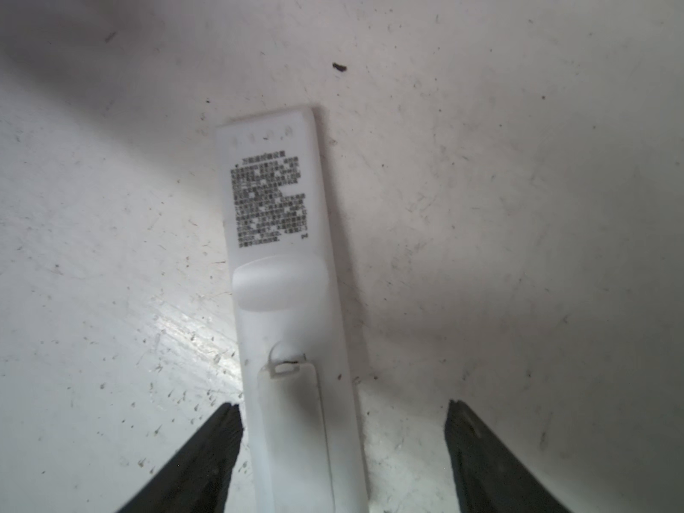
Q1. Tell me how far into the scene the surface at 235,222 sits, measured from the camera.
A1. 12.9 centimeters

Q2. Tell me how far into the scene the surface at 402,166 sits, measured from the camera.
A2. 14.1 centimeters

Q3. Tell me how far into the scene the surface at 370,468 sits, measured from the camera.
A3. 14.2 centimeters

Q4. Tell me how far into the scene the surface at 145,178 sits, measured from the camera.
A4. 15.0 centimeters

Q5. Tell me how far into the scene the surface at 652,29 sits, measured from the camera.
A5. 13.5 centimeters

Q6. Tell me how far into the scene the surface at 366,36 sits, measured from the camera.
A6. 14.4 centimeters

